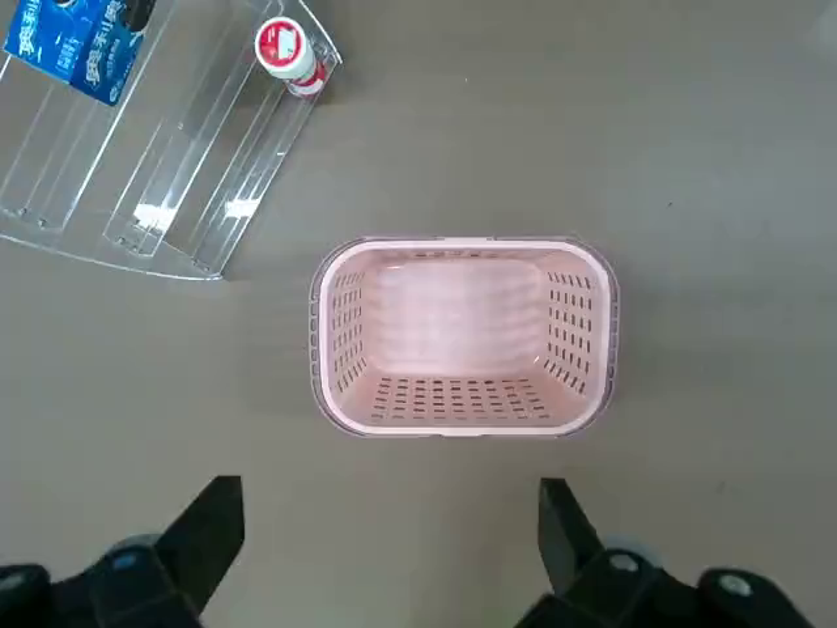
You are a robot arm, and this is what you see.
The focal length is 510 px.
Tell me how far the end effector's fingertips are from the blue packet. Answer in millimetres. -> 423
